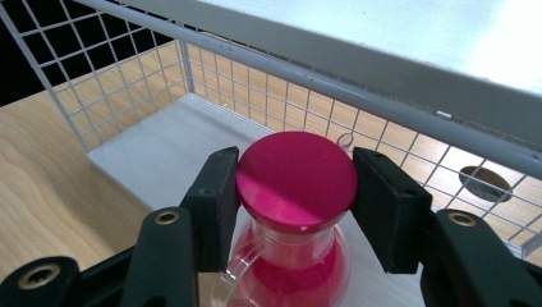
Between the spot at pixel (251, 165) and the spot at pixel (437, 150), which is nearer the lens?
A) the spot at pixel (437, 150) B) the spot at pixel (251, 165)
B)
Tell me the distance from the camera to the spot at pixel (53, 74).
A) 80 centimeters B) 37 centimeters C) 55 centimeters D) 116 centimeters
A)
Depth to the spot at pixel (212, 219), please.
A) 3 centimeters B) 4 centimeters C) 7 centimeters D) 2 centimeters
C)
